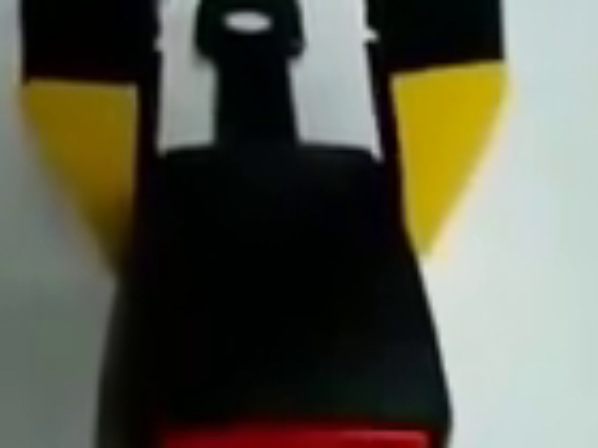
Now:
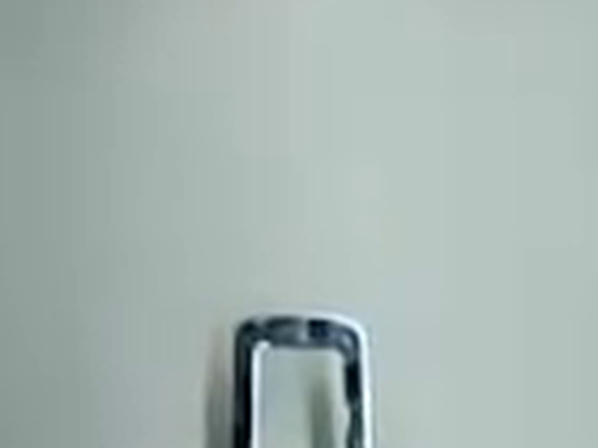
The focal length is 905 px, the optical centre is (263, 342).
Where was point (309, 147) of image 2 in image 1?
out of view
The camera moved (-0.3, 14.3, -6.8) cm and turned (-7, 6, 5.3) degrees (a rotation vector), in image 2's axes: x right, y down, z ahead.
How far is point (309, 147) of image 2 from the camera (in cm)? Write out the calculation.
Same point in image 1: out of view, so can't triangulate
Depth ≈ 18.3 cm
